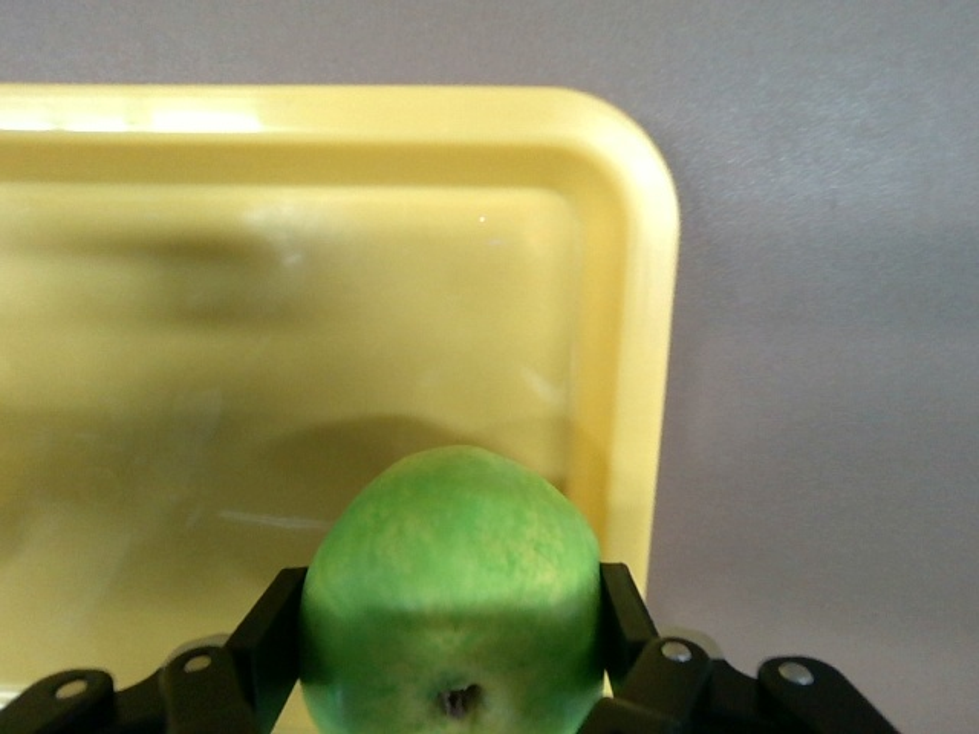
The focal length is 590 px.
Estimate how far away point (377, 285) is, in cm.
19.1
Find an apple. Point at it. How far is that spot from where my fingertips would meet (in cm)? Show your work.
Where the fingertips would meet: pixel (454, 584), depth ≈ 16.4 cm
Apple: pixel (450, 604), depth ≈ 12.3 cm
Ahead = object depth − fingertip depth = 12.3 − 16.4 = -4.1 cm
Right of the fingertips ≈ 0.2 cm
Down from the fingertips ≈ -1.1 cm
Straight-line distance = √(ahead² + right² + down²) = √((-4.1)² + 0.2² + (-1.1)²) = 4.2 cm
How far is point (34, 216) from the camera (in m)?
0.189
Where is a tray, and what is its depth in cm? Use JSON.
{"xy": [273, 291], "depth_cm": 19.3}
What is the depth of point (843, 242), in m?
0.184
